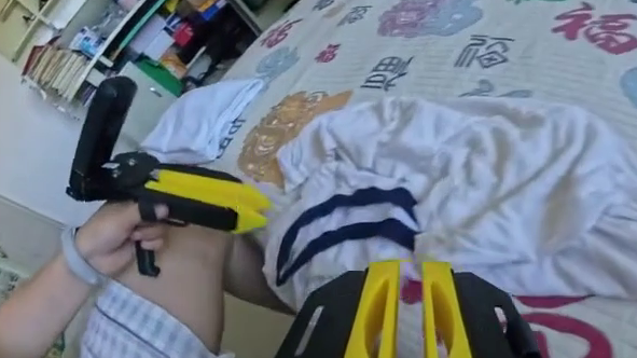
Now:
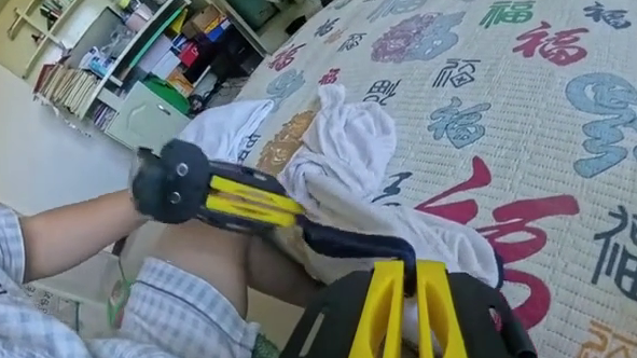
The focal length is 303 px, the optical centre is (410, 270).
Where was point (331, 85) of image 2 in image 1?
[329, 62]
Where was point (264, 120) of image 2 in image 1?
[251, 102]
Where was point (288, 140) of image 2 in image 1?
[276, 126]
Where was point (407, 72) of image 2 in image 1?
[422, 48]
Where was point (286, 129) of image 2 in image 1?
[274, 113]
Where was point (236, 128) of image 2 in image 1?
[218, 112]
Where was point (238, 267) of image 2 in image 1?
[211, 281]
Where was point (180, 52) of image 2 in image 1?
[174, 31]
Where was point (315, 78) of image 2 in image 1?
[310, 54]
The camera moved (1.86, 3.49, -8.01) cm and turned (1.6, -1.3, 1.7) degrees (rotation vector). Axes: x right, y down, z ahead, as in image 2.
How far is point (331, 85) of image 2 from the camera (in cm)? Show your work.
Same point in image 1: (329, 62)
Lens distortion: too large to triangulate
Depth by eye ≈ 47.3 cm
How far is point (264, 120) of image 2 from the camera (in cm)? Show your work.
Same point in image 1: (251, 102)
Lens distortion: too large to triangulate
Depth by eye ≈ 52.9 cm
